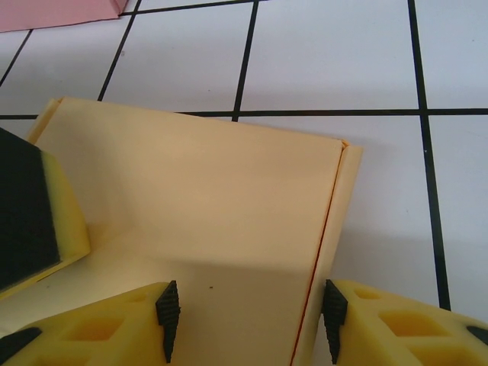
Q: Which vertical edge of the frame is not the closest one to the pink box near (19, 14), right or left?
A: right
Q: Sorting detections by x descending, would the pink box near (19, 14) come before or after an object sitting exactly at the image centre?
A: after
